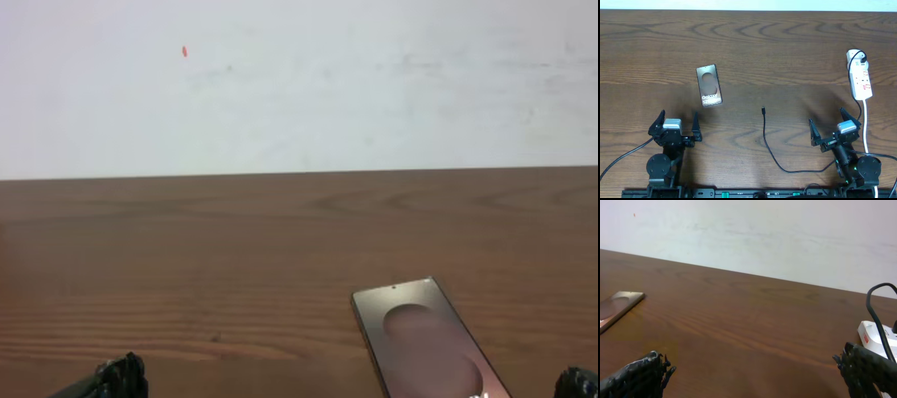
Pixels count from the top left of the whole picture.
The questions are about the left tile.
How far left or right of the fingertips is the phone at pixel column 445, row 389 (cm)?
Right 6.0 centimetres.
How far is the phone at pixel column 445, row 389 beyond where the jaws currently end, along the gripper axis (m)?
0.133 metres.
